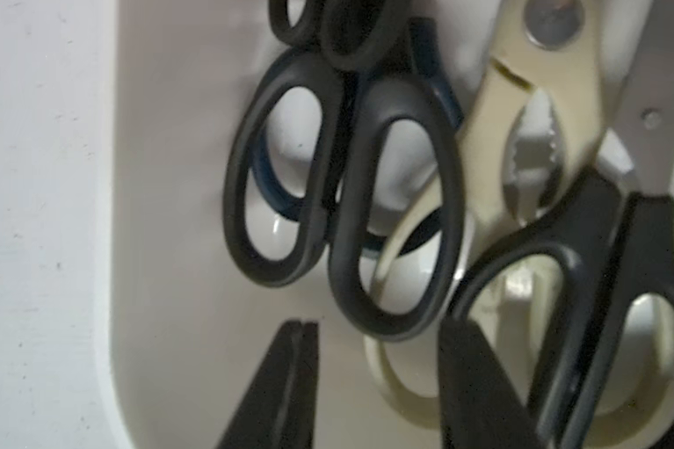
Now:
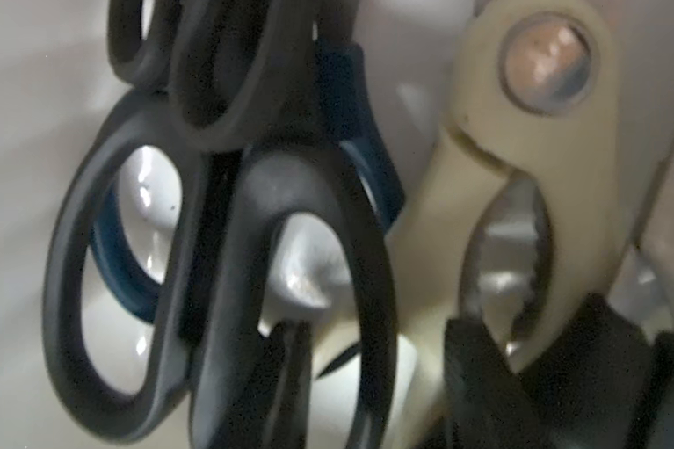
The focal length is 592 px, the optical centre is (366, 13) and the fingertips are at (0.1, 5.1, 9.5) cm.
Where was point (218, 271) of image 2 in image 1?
[348, 158]
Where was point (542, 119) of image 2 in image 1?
[551, 52]
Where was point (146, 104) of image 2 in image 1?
[298, 57]
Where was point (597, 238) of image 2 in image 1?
[588, 133]
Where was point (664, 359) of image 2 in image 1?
[631, 203]
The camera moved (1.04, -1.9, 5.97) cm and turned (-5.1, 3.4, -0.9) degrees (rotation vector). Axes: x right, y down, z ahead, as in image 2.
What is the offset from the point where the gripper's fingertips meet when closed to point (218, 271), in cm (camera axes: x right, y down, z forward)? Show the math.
Match in image 1: (348, 158)
Lens distortion: small
Corrected for the turn = (348, 158) rotated by (5.1, -3.4, 0.9) degrees = (311, 103)
Parallax in y = 103 - 271 = -168 px
Pixels from centre = 103 - 13 = 90 px
Depth = (focal length × move down - pixels from centre × move ahead) / parallax = (592 × (-1.9) - 90 × 5.97) / (-168) = (-1124.8 - 537.3) / (-168) = -1662.1 / (-168) = 9.9 cm
Right of the camera ≈ -2.5 cm
Down from the camera ≈ 4.0 cm
Offset = (right, down, depth) - fingertips = (-2.5, 4.0, 9.9) - (0.1, 5.1, 9.5) = (-2.6, -1.1, 0.4) cm
Would the fingertips close on that exact spot? maybe
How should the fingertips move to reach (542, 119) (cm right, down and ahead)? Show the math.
Match in image 1: (551, 52)
Lens distortion: small
Corrected for the turn = (551, 52) rotated by (5.1, -3.4, 0.9) degrees = (513, 2)
Parallax in y = 2 - 119 = -117 px
Pixels from centre = 2 - 13 = -11 px
Depth = (focal length × move down - pixels from centre × move ahead) / parallax = (592 × (-1.9) - (-11) × 5.97) / (-117) = (-1124.8 - (-65.67)) / (-117) = -1059.13 / (-117) = 9.1 cm
Right of the camera = (x - centre x) × depth / focal length = (542 - 366) × 9.1 / 592 = 2.7 cm
Down from the camera = (y - centre y) × depth / focal length = (119 - 13) × 9.1 / 592 = 1.6 cm
Offset = (right, down, depth) - fingertips = (2.7, 1.6, 9.1) - (0.1, 5.1, 9.5) = (2.6, -3.5, -0.4) cm
Would the fingertips close on that exact spot? no
